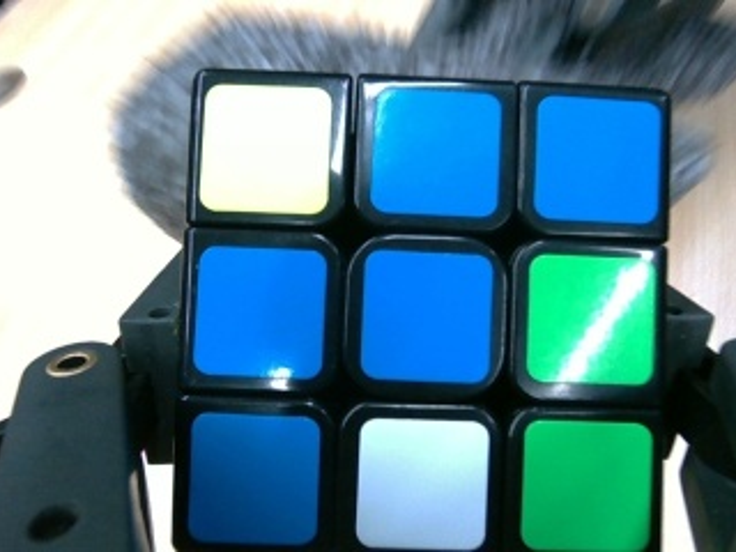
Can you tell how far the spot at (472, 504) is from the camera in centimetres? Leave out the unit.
6.8

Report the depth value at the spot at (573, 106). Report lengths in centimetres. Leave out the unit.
6.9

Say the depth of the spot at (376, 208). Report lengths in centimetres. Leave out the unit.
6.8

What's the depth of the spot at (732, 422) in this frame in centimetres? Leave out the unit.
6.3

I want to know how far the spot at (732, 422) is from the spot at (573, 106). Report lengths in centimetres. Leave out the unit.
4.5

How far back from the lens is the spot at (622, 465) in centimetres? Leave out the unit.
6.7

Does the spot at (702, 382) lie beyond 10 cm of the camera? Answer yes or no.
No

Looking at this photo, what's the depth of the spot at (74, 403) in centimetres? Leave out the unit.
6.2

